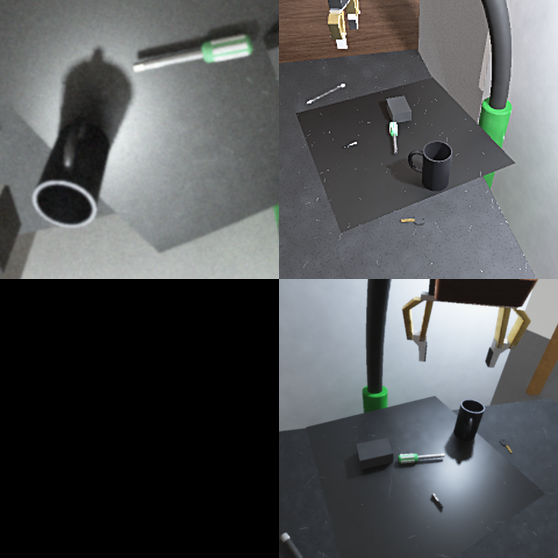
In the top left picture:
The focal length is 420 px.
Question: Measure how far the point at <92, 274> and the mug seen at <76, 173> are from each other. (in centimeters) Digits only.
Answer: 60.1

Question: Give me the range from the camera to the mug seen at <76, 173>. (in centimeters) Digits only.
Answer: 41.2

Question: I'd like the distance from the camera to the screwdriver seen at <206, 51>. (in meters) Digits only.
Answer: 0.393

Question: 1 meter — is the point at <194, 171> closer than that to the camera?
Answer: yes

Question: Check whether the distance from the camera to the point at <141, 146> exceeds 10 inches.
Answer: yes

